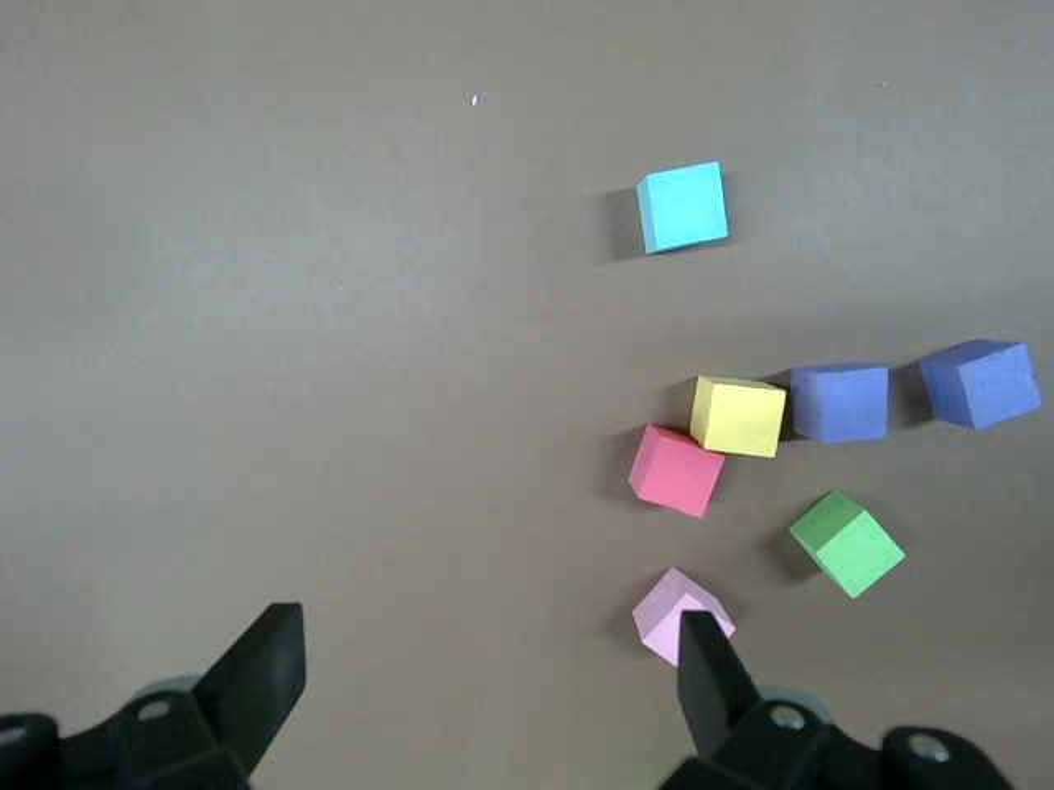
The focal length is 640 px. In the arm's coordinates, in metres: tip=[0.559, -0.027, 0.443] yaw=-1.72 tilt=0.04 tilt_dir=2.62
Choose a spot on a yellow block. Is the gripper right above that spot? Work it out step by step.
Yellow block: at (736, 415)
Where the gripper would land: (529, 406)
Error right in the image ≈ 0.180 m
Error up in the image ≈ -0.003 m
Image right, in the arm's axes = (cos(yaw), sin(yaw)) = (cos(-1.72), sin(-1.72)) = (-0.149, -0.989)
Image up, in the arm's axes = (-sin(yaw), cos(yaw)) = (0.989, -0.149)
Move = error right × image right + error up × image up = 0.180 × (-0.149, -0.989) + (-0.003) × (0.989, -0.149) = (-0.030, -0.178) m
New position = tip + move = (0.559, -0.027) + (-0.030, -0.178) = (0.529, -0.205) m
Distance to move = √((-0.030)² + (-0.178)²) = 0.181 m
Lined up (within 0.02 m)? 0.181 ≥ 0.02, so no
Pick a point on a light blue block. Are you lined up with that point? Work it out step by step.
Light blue block: at (682, 201)
Where the gripper would land: (529, 406)
Error right in the image ≈ 0.131 m
Error up in the image ≈ 0.176 m
Image right, in the arm's axes = (cos(yaw), sin(yaw)) = (cos(-1.72), sin(-1.72)) = (-0.149, -0.989)
Image up, in the arm's axes = (-sin(yaw), cos(yaw)) = (0.989, -0.149)
Move = error right × image right + error up × image up = 0.131 × (-0.149, -0.989) + 0.176 × (0.989, -0.149) = (0.155, -0.156) m
New position = tip + move = (0.559, -0.027) + (0.155, -0.156) = (0.714, -0.183) m
Distance to move = √(0.155² + (-0.156)²) = 0.220 m
Lined up (within 0.02 m)? 0.220 ≥ 0.02, so no
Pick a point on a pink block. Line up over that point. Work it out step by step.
Pink block: at (676, 473)
Where the gripper would land: (529, 406)
Error right in the image ≈ 0.128 m
Error up in the image ≈ -0.054 m
Image right, in the arm's axes = (cos(yaw), sin(yaw)) = (cos(-1.72), sin(-1.72)) = (-0.149, -0.989)
Image up, in the arm's axes = (-sin(yaw), cos(yaw)) = (0.989, -0.149)
Move = error right × image right + error up × image up = 0.128 × (-0.149, -0.989) + (-0.054) × (0.989, -0.149) = (-0.072, -0.119) m
New position = tip + move = (0.559, -0.027) + (-0.072, -0.119) = (0.487, -0.146) m
Distance to move = √((-0.072)² + (-0.119)²) = 0.139 m
Lined up already (within 0.02 m)? 0.139 ≥ 0.02, so no
